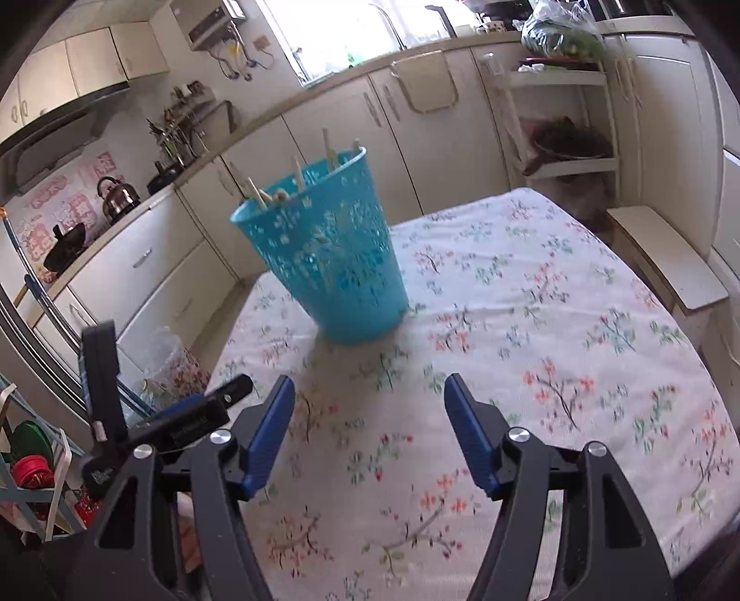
The turquoise cut-out basket: how wide? Measure in mm. Number only. Answer: 102
Need the farther of the turquoise cut-out basket and the white shelf rack from the camera. Answer: white shelf rack
From where this photo was taken, how far away is the floral tablecloth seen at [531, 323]? Measure in mm. Number only. Answer: 211
